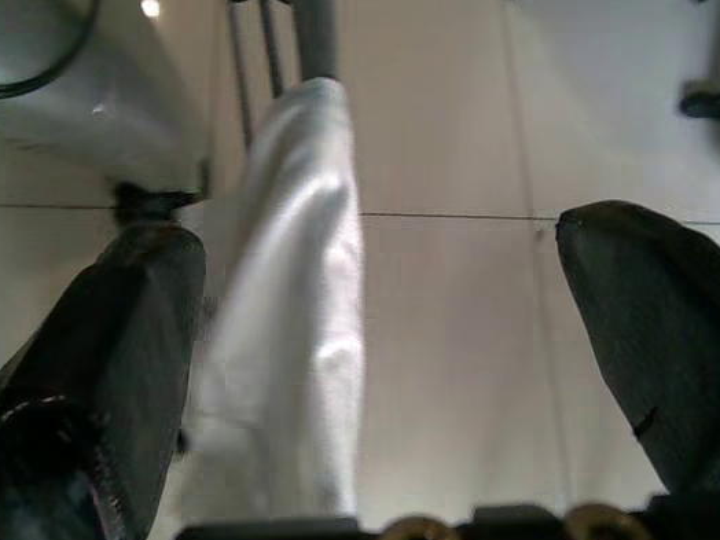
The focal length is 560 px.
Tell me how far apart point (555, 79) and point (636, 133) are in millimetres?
158

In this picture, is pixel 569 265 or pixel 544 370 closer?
pixel 569 265

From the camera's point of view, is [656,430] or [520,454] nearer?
[656,430]

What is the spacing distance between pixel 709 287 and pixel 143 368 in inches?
2.79

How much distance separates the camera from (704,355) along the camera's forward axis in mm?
65

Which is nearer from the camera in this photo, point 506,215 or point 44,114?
point 44,114

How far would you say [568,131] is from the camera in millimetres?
878

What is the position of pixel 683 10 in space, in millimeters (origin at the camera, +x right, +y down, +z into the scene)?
(568, -456, 963)

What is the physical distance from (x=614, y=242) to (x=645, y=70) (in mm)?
1001

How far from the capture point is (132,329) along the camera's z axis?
0.067 meters

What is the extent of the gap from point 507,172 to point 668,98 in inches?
12.54

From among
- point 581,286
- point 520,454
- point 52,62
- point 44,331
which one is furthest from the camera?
point 520,454

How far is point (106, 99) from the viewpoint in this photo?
1.171ft

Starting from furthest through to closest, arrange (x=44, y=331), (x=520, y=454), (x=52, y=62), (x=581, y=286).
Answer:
(x=520, y=454) > (x=52, y=62) > (x=581, y=286) > (x=44, y=331)

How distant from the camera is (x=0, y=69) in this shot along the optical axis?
0.287 meters

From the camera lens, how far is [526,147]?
2.840ft

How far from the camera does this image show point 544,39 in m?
0.915

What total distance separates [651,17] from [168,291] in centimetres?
111.2

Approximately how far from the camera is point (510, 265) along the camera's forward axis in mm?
868

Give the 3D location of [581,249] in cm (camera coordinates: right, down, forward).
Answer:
(3.8, -0.4, 9.5)

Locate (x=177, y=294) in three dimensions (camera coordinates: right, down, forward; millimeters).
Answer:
(-28, 4, 83)

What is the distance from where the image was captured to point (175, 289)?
8.2 centimetres
